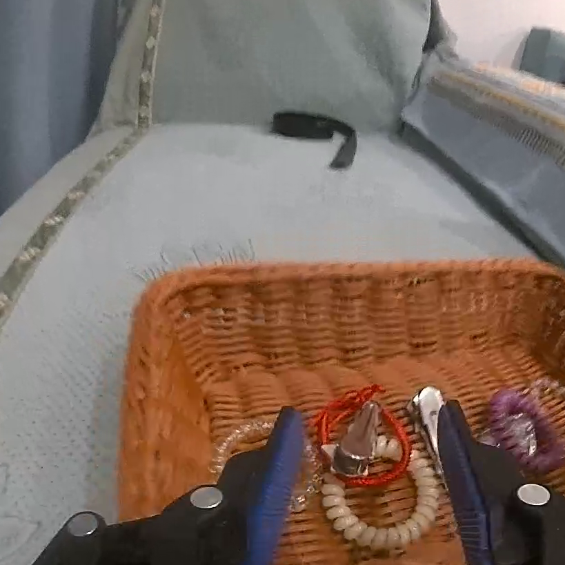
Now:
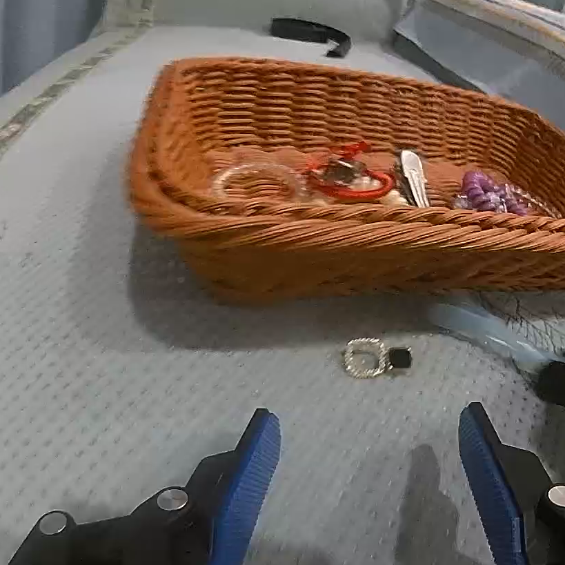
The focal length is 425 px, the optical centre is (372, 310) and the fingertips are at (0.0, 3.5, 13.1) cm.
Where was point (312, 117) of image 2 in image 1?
[318, 329]
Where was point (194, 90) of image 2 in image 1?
[181, 317]
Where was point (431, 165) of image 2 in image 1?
[451, 364]
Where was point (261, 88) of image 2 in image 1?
[257, 303]
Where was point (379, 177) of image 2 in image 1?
[396, 432]
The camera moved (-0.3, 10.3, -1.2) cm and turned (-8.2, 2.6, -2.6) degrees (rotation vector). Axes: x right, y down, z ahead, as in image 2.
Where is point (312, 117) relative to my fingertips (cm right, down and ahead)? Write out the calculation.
Same point in image 1: (318, 329)
Lens distortion: too large to triangulate
Depth by eye ~ 26.2 cm
Right of the camera ~ -4.0 cm
Down from the camera ~ -12.9 cm
From the fingertips = (right, down, depth) - fingertips = (-4.0, -12.9, 26.2) - (0.0, 3.5, 13.1) = (-4.0, -16.4, 13.1) cm
Between the fingers? no
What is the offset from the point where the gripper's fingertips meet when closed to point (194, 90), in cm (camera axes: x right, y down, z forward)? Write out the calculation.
Same point in image 1: (181, 317)
Lens distortion: too large to triangulate
Depth by eye ~ 21.5 cm
Right of the camera ~ -10.8 cm
Down from the camera ~ -13.3 cm
From the fingertips = (right, down, depth) - fingertips = (-10.8, -13.3, 21.5) - (0.0, 3.5, 13.1) = (-10.8, -16.8, 8.4) cm
Between the fingers? no
